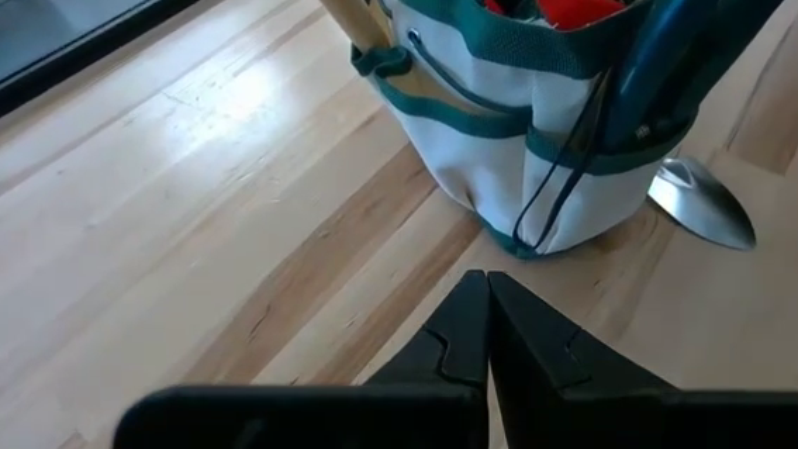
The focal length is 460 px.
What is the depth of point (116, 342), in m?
0.268
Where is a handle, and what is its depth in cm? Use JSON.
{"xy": [684, 4], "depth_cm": 13.6}
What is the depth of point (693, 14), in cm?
13.8
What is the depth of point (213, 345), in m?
0.263
